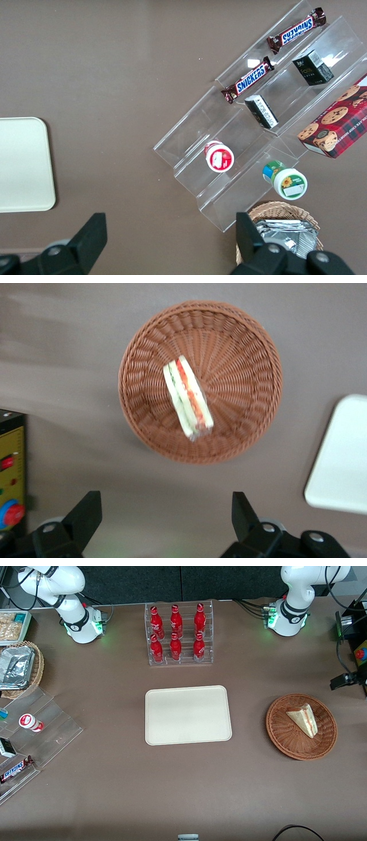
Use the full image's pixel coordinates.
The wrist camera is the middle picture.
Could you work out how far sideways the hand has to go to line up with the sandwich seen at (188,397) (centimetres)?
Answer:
right: 1.9 centimetres
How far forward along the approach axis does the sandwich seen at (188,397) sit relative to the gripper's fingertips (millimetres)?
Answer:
~212 millimetres
